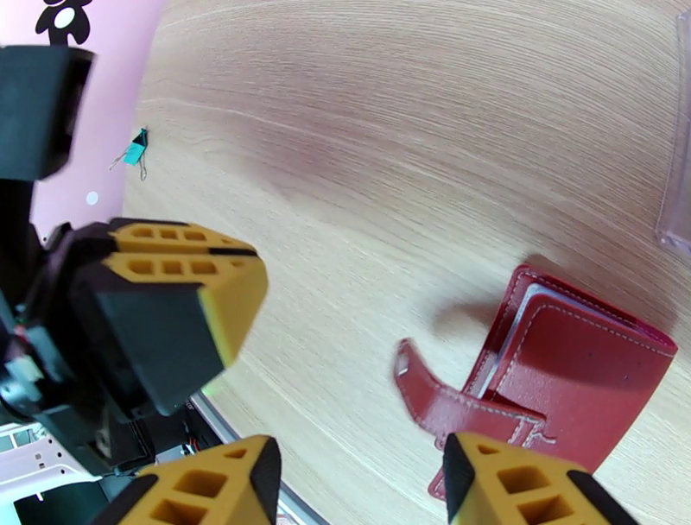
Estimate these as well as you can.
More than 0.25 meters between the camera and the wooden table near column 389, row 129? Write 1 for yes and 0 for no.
0
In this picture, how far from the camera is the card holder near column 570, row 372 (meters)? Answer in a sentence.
The card holder near column 570, row 372 appears at a camera distance of 0.11 meters.
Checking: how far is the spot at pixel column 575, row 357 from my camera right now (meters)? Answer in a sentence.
In this image, the depth of the spot at pixel column 575, row 357 is roughly 0.11 meters.
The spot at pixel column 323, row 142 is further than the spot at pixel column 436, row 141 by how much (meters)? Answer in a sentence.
The camera's distance to the spot at pixel column 323, row 142 is greater than its distance to the spot at pixel column 436, row 141 by 0.04 meters.
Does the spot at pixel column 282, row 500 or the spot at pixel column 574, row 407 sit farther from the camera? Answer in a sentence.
Of the two, the spot at pixel column 282, row 500 and the spot at pixel column 574, row 407, the farther is the spot at pixel column 282, row 500.
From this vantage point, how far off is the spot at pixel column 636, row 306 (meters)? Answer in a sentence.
The range from the camera to the spot at pixel column 636, row 306 is 0.11 meters.
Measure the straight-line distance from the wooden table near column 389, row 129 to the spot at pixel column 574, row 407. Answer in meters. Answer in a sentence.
The spot at pixel column 574, row 407 lies at a distance from the wooden table near column 389, row 129 of about 0.15 meters.
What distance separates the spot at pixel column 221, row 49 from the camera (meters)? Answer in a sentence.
Seen from the camera, the spot at pixel column 221, row 49 lies at a depth of 0.24 meters.
